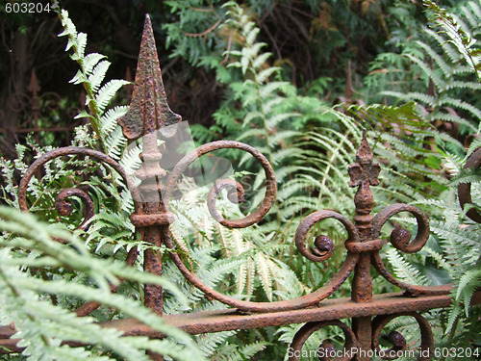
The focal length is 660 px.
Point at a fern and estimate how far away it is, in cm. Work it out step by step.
Pixel: (94, 87)
Opposite edges: (63, 10), (117, 156)
Size in pixels = √((117 - 63)² + (156 - 10)²) = 156 px
Actual size ≈ 18.2 cm
Depth = focal length × actual size / size in pixels = 660 × 18.2 / 156 = 77.0 cm
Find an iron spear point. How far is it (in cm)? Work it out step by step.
Pixel: (148, 93)
Opposite edges: (147, 133), (149, 16)
Size in pixels = √((149 - 147)² + (133 - 16)²) = 117 px
Actual size ≈ 12.9 cm
Depth = focal length × actual size / size in pixels = 660 × 12.9 / 117 = 72.8 cm
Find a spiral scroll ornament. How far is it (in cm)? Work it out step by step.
Pixel: (253, 218)
Opposite edges: (174, 167), (338, 287)
Size in pixels = √((338 - 174)² + (287 - 167)²) = 203 px
Actual size ≈ 23.4 cm
Depth = focal length × actual size / size in pixels = 660 × 23.4 / 203 = 76.1 cm
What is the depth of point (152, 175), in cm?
72.6
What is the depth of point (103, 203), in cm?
81.9
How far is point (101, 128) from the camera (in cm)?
77.9
